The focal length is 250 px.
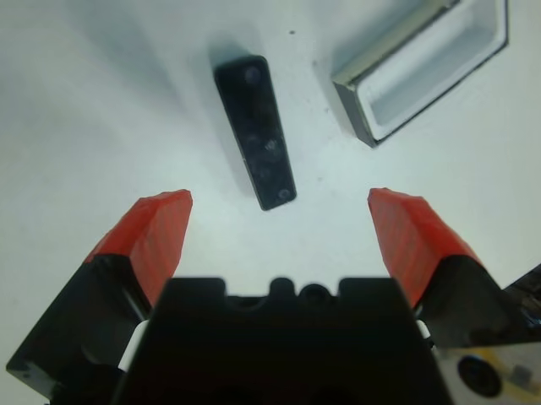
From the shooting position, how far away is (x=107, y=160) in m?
0.138

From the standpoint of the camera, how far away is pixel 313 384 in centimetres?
4.2

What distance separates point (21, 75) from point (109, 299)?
0.112 metres

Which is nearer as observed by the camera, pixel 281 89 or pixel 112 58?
pixel 112 58

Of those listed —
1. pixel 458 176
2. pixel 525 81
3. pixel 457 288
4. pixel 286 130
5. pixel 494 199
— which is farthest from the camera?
pixel 494 199

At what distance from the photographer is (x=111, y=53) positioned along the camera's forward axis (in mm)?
112

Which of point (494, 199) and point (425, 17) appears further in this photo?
point (494, 199)

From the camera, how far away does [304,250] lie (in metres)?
0.240

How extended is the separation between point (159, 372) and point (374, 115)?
0.568 ft

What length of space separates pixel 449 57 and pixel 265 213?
158 mm

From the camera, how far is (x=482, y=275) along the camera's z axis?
6.6 cm

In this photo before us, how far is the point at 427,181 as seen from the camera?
9.29 inches

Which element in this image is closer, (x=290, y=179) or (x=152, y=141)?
(x=152, y=141)

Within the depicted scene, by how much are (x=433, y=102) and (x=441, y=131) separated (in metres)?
0.057

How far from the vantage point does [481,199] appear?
285mm

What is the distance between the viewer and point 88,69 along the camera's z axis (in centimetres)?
11.2

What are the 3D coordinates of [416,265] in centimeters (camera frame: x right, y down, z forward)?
(4.6, 1.6, 8.4)

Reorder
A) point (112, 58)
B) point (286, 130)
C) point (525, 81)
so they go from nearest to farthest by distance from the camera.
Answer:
point (112, 58)
point (286, 130)
point (525, 81)

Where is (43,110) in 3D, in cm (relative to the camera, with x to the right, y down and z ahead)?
(-11.1, -5.1, 11.6)

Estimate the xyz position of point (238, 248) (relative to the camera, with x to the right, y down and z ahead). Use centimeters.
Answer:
(-3.4, 2.5, 21.1)

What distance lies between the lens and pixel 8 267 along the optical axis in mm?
157

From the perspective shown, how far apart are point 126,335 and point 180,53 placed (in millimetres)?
123

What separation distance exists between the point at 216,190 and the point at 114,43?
9.0 cm
